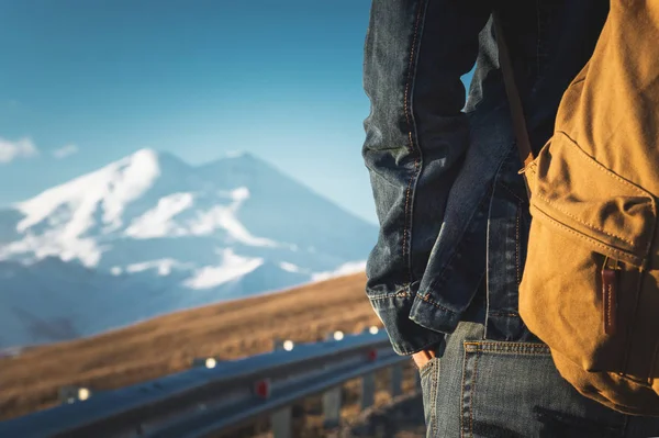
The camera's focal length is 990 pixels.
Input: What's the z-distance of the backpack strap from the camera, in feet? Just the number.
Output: 4.4
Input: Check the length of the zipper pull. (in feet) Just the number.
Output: 0.3
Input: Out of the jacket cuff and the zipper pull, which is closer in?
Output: zipper pull
